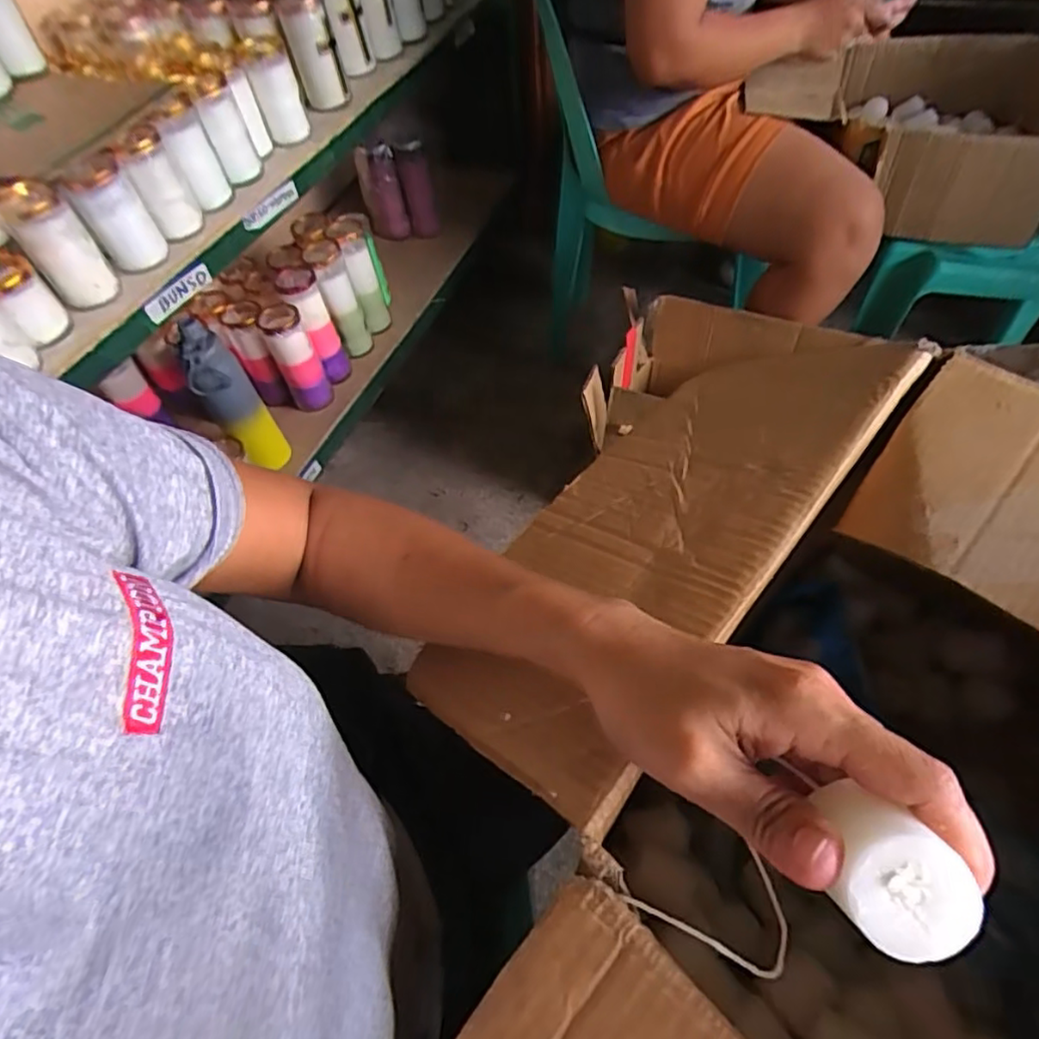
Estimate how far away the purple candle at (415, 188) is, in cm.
150.8
